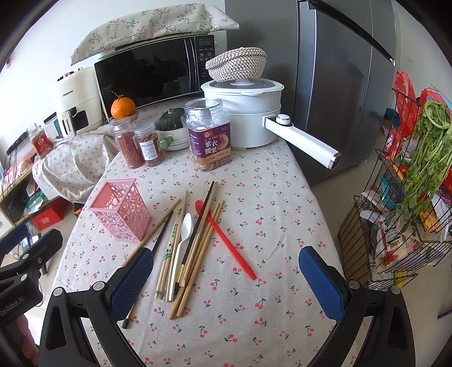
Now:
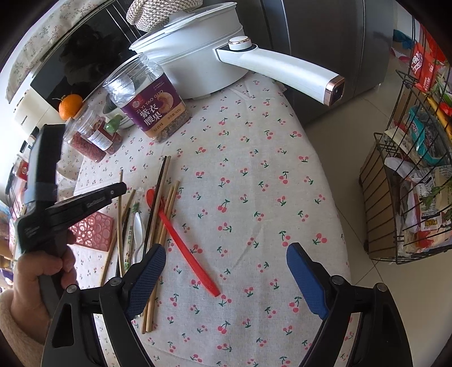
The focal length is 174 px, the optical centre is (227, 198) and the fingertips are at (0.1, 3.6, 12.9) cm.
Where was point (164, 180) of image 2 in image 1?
[212, 198]
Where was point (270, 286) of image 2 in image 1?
[293, 271]
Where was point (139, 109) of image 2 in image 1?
[206, 139]
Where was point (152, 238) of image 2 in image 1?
[199, 235]
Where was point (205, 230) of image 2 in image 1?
[246, 234]
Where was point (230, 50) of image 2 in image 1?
[276, 122]
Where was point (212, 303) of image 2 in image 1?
[250, 285]
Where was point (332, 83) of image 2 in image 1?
[334, 156]
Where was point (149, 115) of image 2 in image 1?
[210, 147]
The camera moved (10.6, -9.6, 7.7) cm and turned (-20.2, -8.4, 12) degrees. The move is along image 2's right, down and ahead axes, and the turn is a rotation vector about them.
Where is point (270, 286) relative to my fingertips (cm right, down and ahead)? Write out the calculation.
Same point in image 1: (293, 271)
Lens distortion: noticeable, but triangulation still works here
Corrected for the turn = (293, 271) rotated by (20.2, 8.4, -12) degrees = (326, 191)
Disparity in y = 191 - 286 = -95 px
Pixels from centre = 191 - 198 = -7 px
Depth = (focal length · move down - pixels from centre · move ahead) / disparity = (174 · (-9.6) - (-7) · 7.7) / (-95) = (-1670.4 - (-53.9)) / (-95) = -1616.5 / (-95) = 17.0 cm
Right of the camera ≈ 4.7 cm
Down from the camera ≈ 9.6 cm
Offset = (right, down, depth) - fingertips = (4.7, 9.6, 17.0) - (0.1, 3.6, 12.9) = (4.6, 6.0, 4.1) cm
If I closed now, would that point be between the fingertips? no
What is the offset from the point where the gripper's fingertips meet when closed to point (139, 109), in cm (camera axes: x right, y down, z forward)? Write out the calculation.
Same point in image 1: (206, 139)
Lens distortion: too large to triangulate
Depth by eye ≈ 22.7 cm
Right of the camera ≈ -14.0 cm
Down from the camera ≈ -14.3 cm
Offset = (right, down, depth) - fingertips = (-14.0, -14.3, 22.7) - (0.1, 3.6, 12.9) = (-14.1, -17.9, 9.8) cm
If I closed now, would that point be between the fingertips? no
